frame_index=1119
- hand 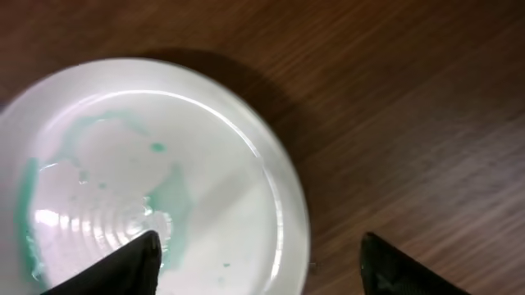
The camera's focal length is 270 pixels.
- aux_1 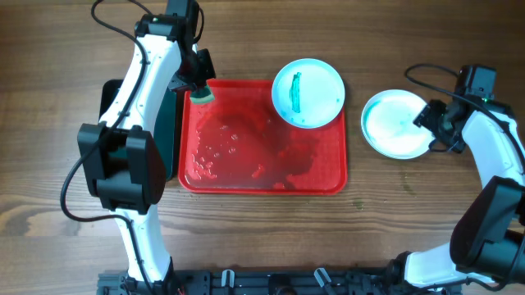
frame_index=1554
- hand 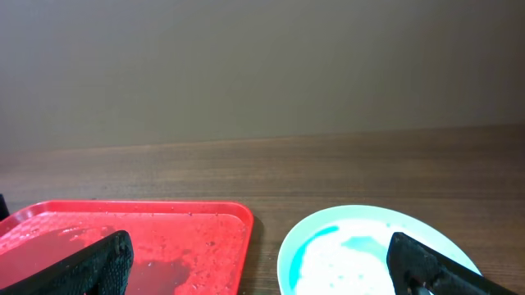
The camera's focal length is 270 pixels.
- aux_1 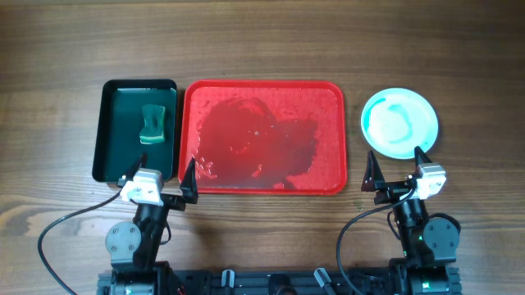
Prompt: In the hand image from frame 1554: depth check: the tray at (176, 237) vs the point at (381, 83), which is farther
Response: The point at (381, 83) lies farther out.

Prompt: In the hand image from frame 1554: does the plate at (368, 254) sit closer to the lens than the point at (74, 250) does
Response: Yes

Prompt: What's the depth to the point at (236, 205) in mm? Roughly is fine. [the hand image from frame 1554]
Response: Roughly 382 mm from the viewpoint.

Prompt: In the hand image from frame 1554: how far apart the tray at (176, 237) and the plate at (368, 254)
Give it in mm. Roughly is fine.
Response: approx 240 mm

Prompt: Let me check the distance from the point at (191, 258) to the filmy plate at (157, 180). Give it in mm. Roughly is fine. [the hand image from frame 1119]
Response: Straight line: 50 mm.

